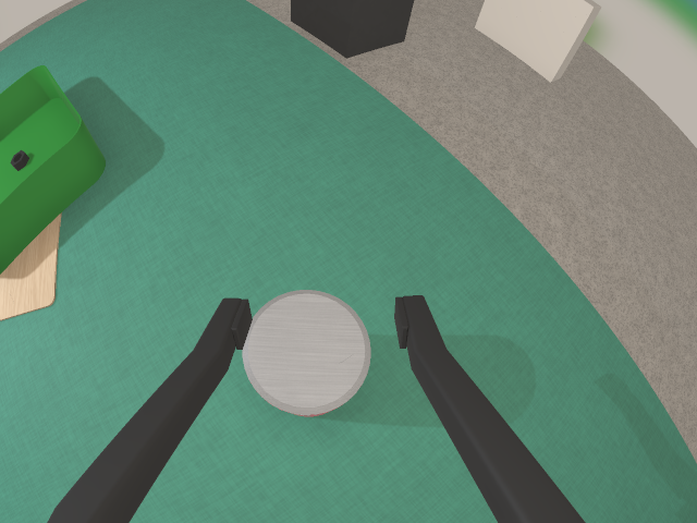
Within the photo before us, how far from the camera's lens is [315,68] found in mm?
472

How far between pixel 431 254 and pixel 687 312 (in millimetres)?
2217

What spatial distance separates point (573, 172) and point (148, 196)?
82.21 inches

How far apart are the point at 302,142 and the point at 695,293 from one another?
250.5 cm

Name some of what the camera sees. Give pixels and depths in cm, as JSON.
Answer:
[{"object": "nut", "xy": [20, 160], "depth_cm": 33.7}, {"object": "can", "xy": [306, 352], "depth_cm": 19.4}, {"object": "bin", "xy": [40, 135], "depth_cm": 37.5}]

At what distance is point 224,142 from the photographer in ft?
1.29

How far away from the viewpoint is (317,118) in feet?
1.39

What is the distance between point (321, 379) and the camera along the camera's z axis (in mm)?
188

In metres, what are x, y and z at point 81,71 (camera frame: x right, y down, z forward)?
(-0.480, -0.341, 0.452)

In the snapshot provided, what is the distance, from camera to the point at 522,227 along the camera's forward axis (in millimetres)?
384

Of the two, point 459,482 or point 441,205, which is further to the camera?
point 441,205

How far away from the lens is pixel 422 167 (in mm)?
405

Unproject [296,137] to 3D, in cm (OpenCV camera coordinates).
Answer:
(-6.2, -14.7, 40.6)

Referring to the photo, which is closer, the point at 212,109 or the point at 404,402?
the point at 404,402

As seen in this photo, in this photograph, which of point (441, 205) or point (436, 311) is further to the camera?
point (441, 205)

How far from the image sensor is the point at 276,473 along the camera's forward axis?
0.25 meters

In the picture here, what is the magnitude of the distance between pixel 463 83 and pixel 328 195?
2.01 m

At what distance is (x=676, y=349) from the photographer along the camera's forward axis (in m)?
1.31
